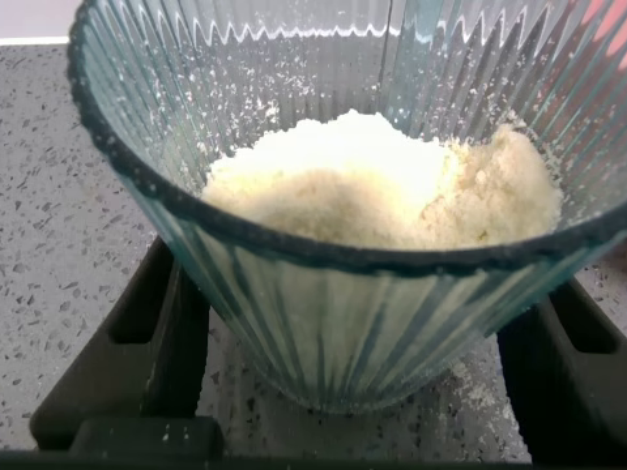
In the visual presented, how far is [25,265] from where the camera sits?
16.0cm

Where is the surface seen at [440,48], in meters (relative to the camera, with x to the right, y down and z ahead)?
(0.032, -0.047, 0.106)

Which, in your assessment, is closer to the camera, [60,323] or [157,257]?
[157,257]

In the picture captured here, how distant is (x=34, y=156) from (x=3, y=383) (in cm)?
10.5

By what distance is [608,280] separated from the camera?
15.2 cm

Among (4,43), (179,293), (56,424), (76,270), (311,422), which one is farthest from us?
(4,43)

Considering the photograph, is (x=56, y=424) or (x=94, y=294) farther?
(x=94, y=294)

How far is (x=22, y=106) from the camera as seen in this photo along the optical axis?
0.692ft

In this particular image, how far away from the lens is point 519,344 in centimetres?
9.1

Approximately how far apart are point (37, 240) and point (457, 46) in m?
0.166

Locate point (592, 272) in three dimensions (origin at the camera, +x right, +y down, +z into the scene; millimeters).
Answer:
(101, 14, 153)

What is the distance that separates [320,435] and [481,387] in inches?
2.08

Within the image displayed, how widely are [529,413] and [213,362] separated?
3.68 inches

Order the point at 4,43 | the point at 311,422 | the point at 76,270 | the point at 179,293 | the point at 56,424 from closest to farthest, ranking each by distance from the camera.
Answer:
the point at 56,424
the point at 179,293
the point at 311,422
the point at 76,270
the point at 4,43

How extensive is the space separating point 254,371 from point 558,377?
9.0 cm

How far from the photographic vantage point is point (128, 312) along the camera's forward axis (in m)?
0.082

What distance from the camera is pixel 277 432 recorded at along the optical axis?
12.7 cm

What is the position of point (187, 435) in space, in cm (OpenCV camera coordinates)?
(-1.8, 2.9, 6.0)

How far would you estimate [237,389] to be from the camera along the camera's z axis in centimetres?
13.4

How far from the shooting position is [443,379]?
5.29 inches

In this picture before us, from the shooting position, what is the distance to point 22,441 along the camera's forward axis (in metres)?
0.126

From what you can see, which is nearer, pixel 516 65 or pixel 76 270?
pixel 516 65

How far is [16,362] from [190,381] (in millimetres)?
91
